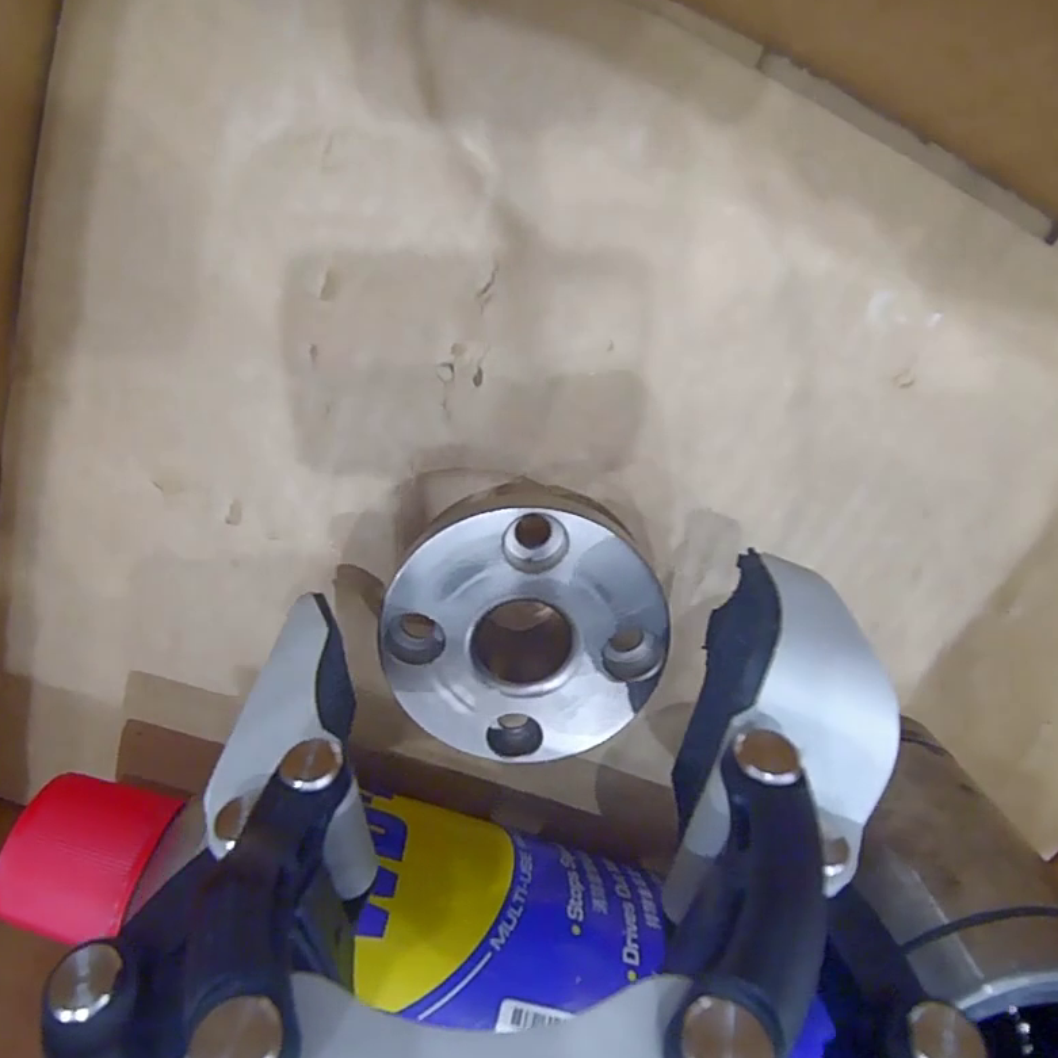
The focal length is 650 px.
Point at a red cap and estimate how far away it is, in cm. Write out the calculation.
Location: (77, 852)
Edges: (17, 819), (138, 882)
Size in the image = sqrt((138 - 17)^2 + (882 - 819)^2) = 136 px
Real size ≈ 2.7 cm
Distance from the camera = focal length * real size / size in the image = 650 * 2.7 / 136 = 12.9 cm
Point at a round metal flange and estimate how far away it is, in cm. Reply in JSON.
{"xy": [522, 645], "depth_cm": 13.0}
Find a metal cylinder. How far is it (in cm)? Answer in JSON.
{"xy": [1001, 944], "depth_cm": 9.7}
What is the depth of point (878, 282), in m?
0.11
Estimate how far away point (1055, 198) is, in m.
0.10
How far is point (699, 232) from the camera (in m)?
0.11
